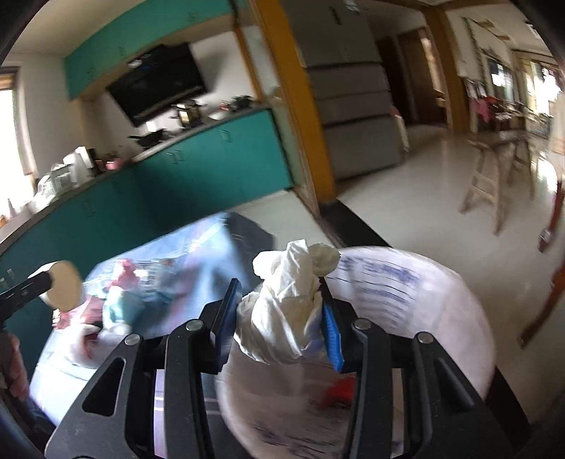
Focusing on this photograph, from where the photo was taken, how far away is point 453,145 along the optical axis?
6.588 feet

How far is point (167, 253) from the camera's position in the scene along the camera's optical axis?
43.7cm

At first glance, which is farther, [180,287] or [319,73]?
[319,73]

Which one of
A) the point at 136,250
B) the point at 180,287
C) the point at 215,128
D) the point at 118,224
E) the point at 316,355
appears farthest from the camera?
the point at 215,128

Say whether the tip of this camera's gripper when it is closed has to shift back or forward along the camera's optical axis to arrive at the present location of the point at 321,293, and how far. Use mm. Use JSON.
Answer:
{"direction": "back", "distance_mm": 27}

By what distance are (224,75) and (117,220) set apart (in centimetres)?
173.5

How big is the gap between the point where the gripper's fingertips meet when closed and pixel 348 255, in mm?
192

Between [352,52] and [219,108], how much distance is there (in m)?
1.403

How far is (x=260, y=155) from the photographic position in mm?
1761

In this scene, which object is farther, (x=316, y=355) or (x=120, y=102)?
(x=120, y=102)

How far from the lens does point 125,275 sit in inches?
11.74

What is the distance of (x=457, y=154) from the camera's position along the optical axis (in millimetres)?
1727

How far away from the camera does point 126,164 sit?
147.9 cm

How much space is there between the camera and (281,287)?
0.099m

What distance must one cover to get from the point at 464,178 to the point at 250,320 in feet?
6.553

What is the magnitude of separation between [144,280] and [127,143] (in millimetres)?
2369

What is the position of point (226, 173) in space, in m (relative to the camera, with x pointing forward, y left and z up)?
(1.777, 0.456, 0.476)

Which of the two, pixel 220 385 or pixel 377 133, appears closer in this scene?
pixel 220 385

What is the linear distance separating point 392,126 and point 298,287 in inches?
81.26

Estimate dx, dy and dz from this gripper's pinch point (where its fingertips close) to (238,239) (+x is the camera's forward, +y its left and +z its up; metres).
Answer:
(0.247, 0.074, 0.019)

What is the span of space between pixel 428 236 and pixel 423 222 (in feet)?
0.418

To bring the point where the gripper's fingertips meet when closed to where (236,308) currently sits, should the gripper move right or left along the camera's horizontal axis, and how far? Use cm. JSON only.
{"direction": "left", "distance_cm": 2.3}

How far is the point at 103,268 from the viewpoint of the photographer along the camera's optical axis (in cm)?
48.8

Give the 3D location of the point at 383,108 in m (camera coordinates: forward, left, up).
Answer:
(1.538, -0.904, 1.055)

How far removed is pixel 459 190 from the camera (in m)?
1.169

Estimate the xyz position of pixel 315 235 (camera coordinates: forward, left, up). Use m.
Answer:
(1.276, -0.212, -0.035)

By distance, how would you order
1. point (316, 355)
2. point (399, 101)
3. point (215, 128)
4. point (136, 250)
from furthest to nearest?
1. point (399, 101)
2. point (215, 128)
3. point (136, 250)
4. point (316, 355)
